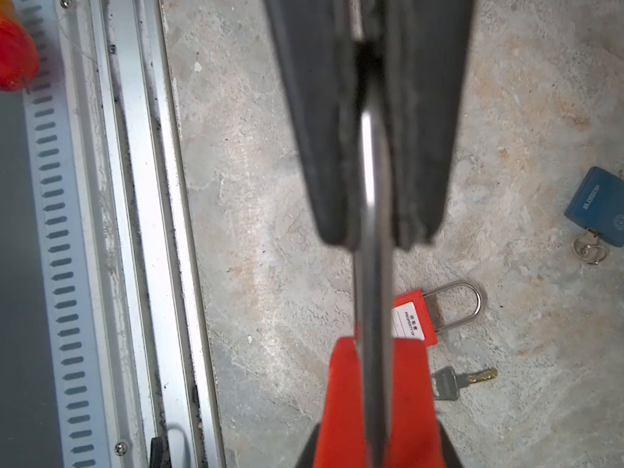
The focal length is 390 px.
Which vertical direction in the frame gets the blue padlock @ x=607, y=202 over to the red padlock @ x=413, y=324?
Down.
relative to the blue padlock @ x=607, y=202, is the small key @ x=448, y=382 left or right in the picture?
Left.
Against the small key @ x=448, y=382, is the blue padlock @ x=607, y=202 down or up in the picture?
Up.
